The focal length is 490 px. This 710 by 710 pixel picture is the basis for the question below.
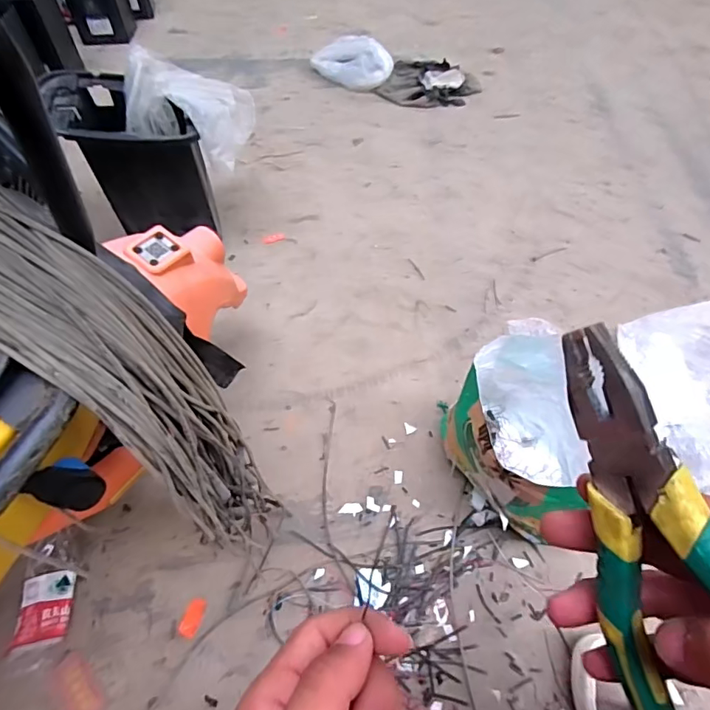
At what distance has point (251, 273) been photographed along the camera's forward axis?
43.83 inches

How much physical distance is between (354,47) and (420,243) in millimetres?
905

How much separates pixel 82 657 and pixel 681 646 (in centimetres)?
76.7

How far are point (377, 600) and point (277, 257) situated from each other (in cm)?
77.0

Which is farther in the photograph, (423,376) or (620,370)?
(423,376)

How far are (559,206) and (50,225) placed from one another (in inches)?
47.95

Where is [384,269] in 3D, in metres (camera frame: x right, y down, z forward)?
(0.069, -0.198, 1.126)

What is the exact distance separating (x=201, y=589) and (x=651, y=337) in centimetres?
90.3

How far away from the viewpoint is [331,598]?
0.719 metres

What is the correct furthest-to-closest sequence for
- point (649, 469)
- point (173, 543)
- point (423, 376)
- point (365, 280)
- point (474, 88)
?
1. point (474, 88)
2. point (365, 280)
3. point (423, 376)
4. point (173, 543)
5. point (649, 469)

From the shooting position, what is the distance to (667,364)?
91.2cm

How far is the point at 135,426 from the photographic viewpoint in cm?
32.9

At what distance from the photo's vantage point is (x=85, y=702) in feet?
2.115

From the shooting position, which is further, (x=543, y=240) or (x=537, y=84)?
(x=537, y=84)

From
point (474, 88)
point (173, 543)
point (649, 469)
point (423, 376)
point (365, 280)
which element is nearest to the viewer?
point (649, 469)

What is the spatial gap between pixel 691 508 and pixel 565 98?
5.757 ft

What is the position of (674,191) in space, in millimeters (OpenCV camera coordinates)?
(911, -465, 1390)

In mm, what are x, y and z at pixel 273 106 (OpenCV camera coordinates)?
(-268, -815, 1602)

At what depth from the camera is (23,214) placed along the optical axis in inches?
12.18

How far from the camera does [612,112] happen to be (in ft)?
5.373

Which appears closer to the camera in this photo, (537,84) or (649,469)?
(649,469)

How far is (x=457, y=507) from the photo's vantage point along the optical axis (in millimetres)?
797

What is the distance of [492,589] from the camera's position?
727mm
